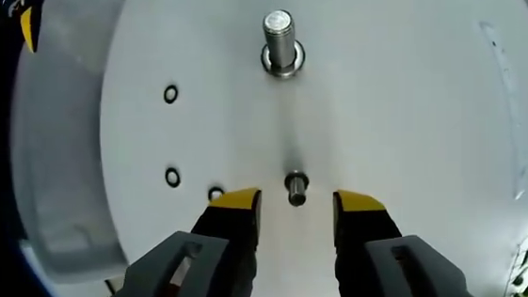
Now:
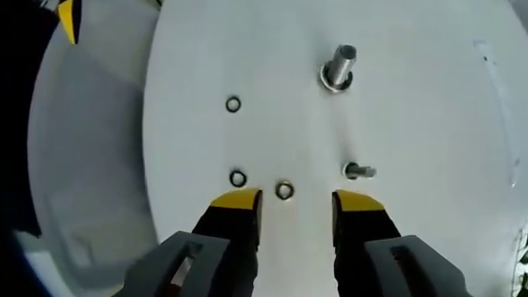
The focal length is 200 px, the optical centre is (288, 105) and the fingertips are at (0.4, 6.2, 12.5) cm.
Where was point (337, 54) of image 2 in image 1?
[265, 30]
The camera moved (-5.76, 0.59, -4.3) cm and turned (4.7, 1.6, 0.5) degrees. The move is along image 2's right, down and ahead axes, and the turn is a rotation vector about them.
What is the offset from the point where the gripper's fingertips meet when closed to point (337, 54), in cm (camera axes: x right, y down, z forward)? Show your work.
In image 1: (265, 30)
Lens distortion: small
Corrected for the turn = (265, 30) rotated by (-4.7, -1.6, -0.5) degrees = (259, 48)
Shift in x = 259 - 337 = -78 px
Pixels from centre = 259 - 288 = -29 px
Depth = (focal length × move right - pixels from centre × move ahead) / shift = (200 × (-5.76) - (-29) × (-4.3)) / (-78) = (-1152 - 124.7) / (-78) = -1276.7 / (-78) = 16.4 cm
Right of the camera ≈ 4.2 cm
Down from the camera ≈ -4.3 cm
Offset = (right, down, depth) - fingertips = (4.2, -4.3, 16.4) - (0.4, 6.2, 12.5) = (3.8, -10.5, 3.9) cm
Is that point where the fingertips would close? no
